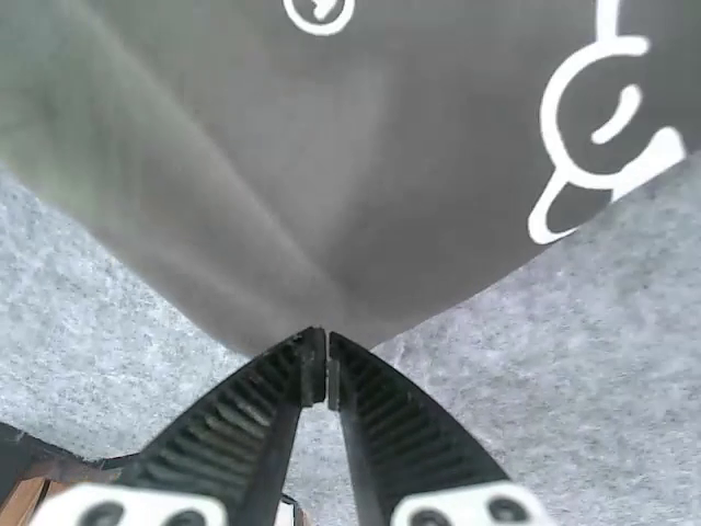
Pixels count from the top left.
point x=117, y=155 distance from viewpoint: 135 mm
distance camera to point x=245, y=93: 122 mm
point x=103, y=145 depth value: 133 mm
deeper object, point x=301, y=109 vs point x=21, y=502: Point x=21, y=502
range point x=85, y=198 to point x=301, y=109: 73 mm
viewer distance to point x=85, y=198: 146 mm
